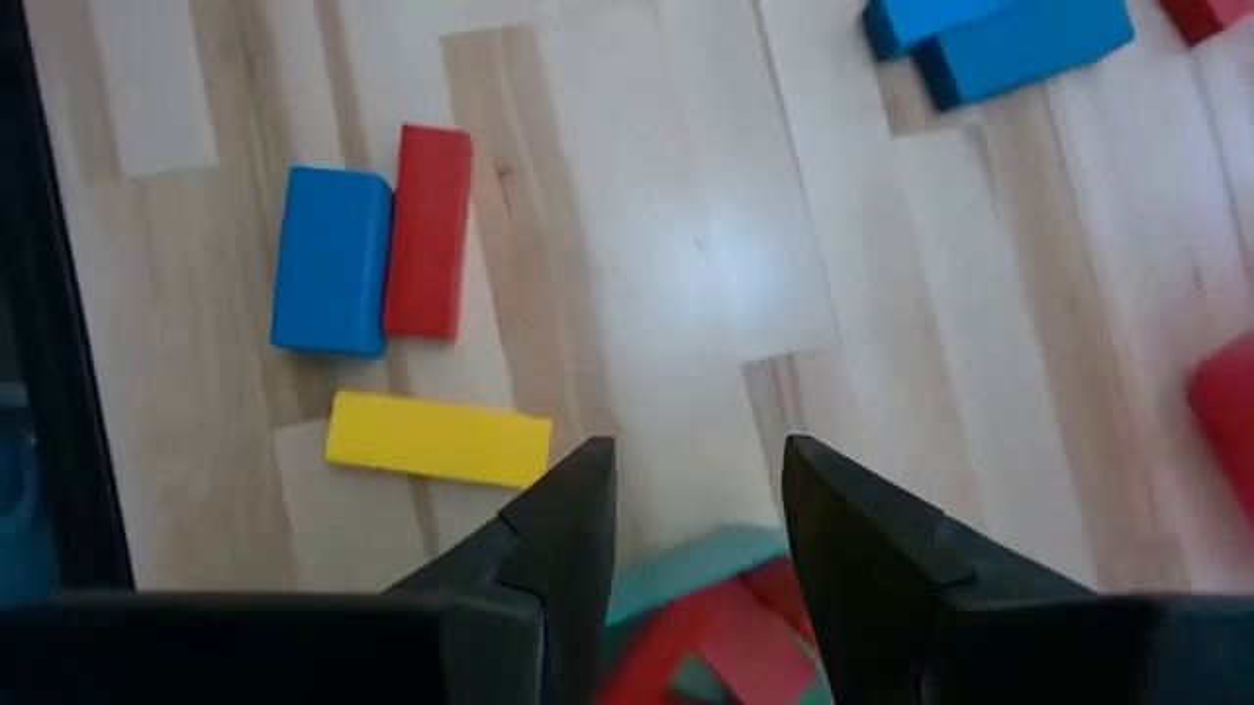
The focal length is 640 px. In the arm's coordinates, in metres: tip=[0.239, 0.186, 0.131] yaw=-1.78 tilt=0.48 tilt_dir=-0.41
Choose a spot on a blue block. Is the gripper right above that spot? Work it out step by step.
Blue block: pixel (337, 218)
Spot straight below the gripper: (629, 441)
Error right in the picture ≈ -0.100 m
Error up in the picture ≈ 0.074 m
Picture right, in the arm's axes = (cos(yaw), sin(yaw)) = (cos(-1.78), sin(-1.78)) = (-0.208, -0.978)
Picture up, in the arm's axes = (-sin(yaw), cos(yaw)) = (0.978, -0.208)
Move = error right × picture right + error up × picture up = -0.100 × (-0.208, -0.978) + 0.074 × (0.978, -0.208) = (0.093, 0.082) m
Target = tip + move = (0.239, 0.186) + (0.093, 0.082) = (0.332, 0.268) m
Distance to move = √(0.093² + 0.082²) = 0.124 m
Lined up (within 0.02 m)? 0.124 ≥ 0.02, so no
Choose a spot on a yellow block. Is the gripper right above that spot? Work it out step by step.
Yellow block: pixel (398, 433)
Spot straight below the gripper: (629, 441)
Error right in the picture ≈ -0.081 m
Error up in the picture ≈ 0.003 m
Picture right, in the arm's axes = (cos(yaw), sin(yaw)) = (cos(-1.78), sin(-1.78)) = (-0.208, -0.978)
Picture up, in the arm's axes = (-sin(yaw), cos(yaw)) = (0.978, -0.208)
Move = error right × picture right + error up × picture up = -0.081 × (-0.208, -0.978) + 0.003 × (0.978, -0.208) = (0.020, 0.079) m
Target = tip + move = (0.239, 0.186) + (0.020, 0.079) = (0.259, 0.265) m
Distance to move = √(0.020² + 0.079²) = 0.081 m
Lined up (within 0.02 m)? 0.081 ≥ 0.02, so no
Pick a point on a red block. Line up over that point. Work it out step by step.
Red block: pixel (434, 175)
Spot straight below the gripper: (629, 441)
Error right in the picture ≈ -0.072 m
Error up in the picture ≈ 0.095 m
Picture right, in the arm's axes = (cos(yaw), sin(yaw)) = (cos(-1.78), sin(-1.78)) = (-0.208, -0.978)
Picture up, in the arm's axes = (-sin(yaw), cos(yaw)) = (0.978, -0.208)
Move = error right × picture right + error up × picture up = -0.072 × (-0.208, -0.978) + 0.095 × (0.978, -0.208) = (0.108, 0.051) m
Target = tip + move = (0.239, 0.186) + (0.108, 0.051) = (0.347, 0.237) m
Distance to move = √(0.108² + 0.051²) = 0.119 m
Lined up already (within 0.02 m)? 0.119 ≥ 0.02, so no
